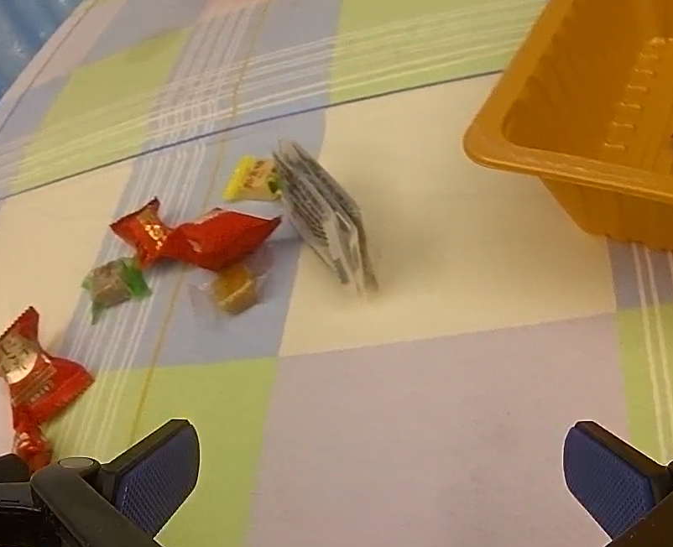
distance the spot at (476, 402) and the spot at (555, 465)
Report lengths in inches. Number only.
1.6

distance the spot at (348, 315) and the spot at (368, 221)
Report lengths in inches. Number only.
2.1

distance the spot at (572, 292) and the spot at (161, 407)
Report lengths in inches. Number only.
7.6

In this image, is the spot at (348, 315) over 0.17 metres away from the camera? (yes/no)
Yes

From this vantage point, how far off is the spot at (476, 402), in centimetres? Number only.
23.4

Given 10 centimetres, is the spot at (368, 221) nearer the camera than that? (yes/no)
No

